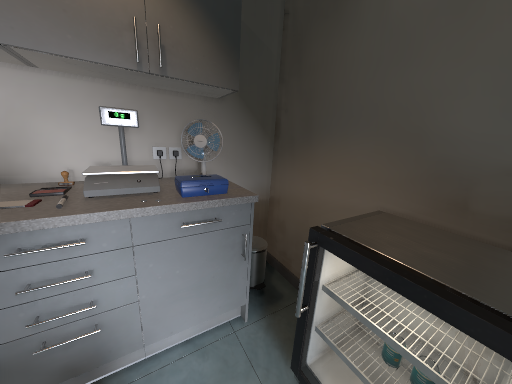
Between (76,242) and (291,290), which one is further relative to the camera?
(291,290)

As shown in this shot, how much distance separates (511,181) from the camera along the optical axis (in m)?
0.682

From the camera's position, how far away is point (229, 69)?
1.128 metres

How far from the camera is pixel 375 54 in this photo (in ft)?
3.335

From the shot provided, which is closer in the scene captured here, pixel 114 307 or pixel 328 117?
pixel 114 307

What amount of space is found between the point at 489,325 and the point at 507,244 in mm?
526

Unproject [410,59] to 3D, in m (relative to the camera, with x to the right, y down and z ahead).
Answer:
(0.697, -0.598, 0.894)

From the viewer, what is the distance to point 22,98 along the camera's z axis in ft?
3.197

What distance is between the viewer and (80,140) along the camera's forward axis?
1.122m

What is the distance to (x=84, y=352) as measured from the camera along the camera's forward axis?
2.838 feet

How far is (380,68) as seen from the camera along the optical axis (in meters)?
1.002

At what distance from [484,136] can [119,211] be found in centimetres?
139.4

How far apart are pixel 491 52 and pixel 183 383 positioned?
190.2 centimetres

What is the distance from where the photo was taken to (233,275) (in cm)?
119.2

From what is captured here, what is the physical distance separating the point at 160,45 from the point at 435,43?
1.181m

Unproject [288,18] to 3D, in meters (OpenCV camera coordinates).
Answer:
(0.249, -1.331, 1.520)

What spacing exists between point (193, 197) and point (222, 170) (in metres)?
0.665

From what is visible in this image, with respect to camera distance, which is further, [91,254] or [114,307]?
[114,307]

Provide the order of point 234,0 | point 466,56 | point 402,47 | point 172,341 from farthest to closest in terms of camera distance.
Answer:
point 172,341 > point 234,0 > point 402,47 > point 466,56

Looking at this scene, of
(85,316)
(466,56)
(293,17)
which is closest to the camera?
(466,56)

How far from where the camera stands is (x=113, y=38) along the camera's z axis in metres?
0.849

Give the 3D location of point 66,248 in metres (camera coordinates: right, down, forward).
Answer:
(-0.710, 0.212, 0.743)

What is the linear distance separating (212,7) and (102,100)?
0.785m
